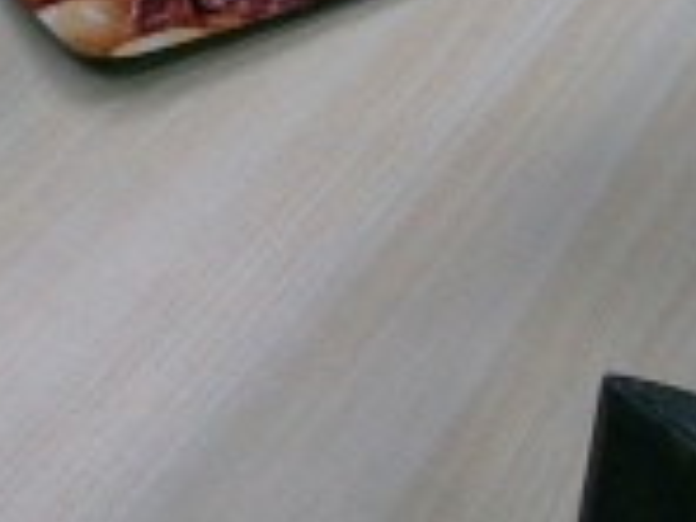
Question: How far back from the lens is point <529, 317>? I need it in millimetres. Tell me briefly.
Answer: Maybe 192 mm.

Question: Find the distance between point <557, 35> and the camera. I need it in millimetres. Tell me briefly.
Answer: Somewhere near 247 mm.

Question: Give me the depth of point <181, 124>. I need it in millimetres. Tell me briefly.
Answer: Roughly 212 mm from the viewpoint.

